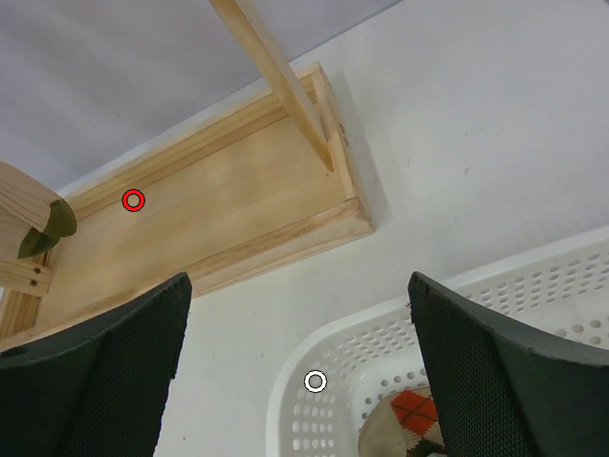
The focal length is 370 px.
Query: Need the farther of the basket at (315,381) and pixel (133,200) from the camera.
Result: pixel (133,200)
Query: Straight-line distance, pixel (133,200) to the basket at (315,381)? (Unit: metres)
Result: 0.451
